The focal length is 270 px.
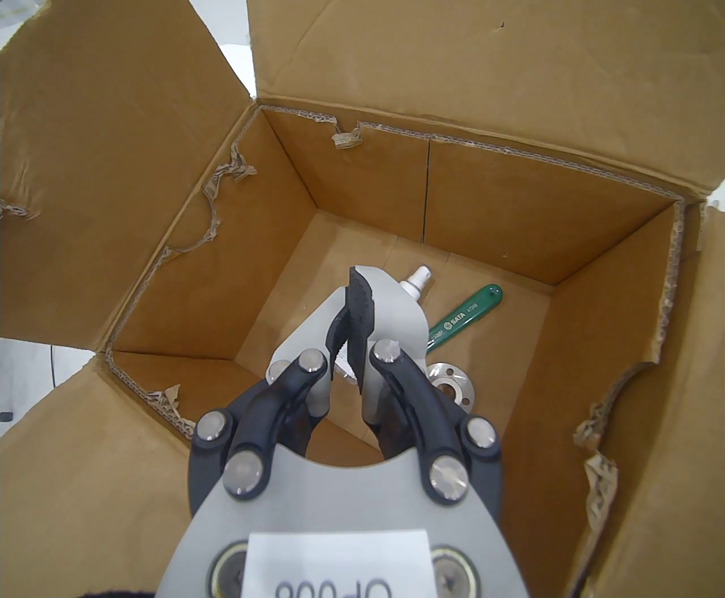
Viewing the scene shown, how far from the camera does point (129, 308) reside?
19.0cm

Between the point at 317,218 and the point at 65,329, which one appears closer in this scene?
the point at 65,329

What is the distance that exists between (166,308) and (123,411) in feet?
0.272

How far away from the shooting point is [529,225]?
0.659 feet

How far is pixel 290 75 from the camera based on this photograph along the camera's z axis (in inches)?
8.03

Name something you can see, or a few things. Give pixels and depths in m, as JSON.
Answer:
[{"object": "round metal flange", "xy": [453, 387], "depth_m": 0.254}, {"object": "green-handled wrench", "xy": [469, 310], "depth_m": 0.273}, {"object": "small white bottle", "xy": [417, 278], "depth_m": 0.280}]

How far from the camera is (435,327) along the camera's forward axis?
0.913ft

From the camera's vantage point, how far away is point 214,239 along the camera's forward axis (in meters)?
0.234

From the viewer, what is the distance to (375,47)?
0.538 ft

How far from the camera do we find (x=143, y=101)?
0.506ft

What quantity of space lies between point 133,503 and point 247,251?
0.680 feet

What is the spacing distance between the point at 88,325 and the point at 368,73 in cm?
24.8

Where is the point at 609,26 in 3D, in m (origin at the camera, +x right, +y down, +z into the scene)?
(0.122, -0.124, 0.105)

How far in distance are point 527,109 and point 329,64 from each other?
5.30 inches

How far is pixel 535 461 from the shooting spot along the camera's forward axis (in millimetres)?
170

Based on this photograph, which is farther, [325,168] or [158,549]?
[325,168]

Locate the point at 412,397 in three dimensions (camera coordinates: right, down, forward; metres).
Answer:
(0.017, 0.029, 0.074)
